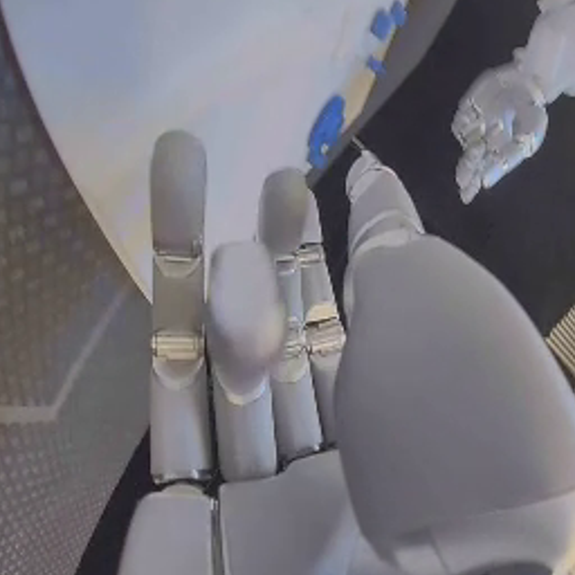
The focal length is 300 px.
<question>For this image, determine the depth of pixel (x=207, y=117).
A) 9 cm B) 16 cm</question>
<answer>B)</answer>
<question>If I'm looking through this camera, how far away is pixel (x=376, y=10)?
A) 12 cm B) 6 cm C) 24 cm</question>
<answer>C)</answer>
<question>Could you estimate how far pixel (x=434, y=122) is from the camera?
A) 155 cm B) 257 cm C) 93 cm</question>
<answer>C)</answer>
<question>depth from camera for pixel (x=515, y=198)
A) 203 cm B) 88 cm C) 134 cm</question>
<answer>B)</answer>
<question>Which object, pixel (x=227, y=7) or pixel (x=216, y=106), has more distance to the camera?
A) pixel (x=216, y=106) B) pixel (x=227, y=7)</question>
<answer>A)</answer>
<question>Estimate the real-world distance between pixel (x=434, y=122) and pixel (x=227, y=7).
A) 105 cm B) 52 cm</question>
<answer>A)</answer>
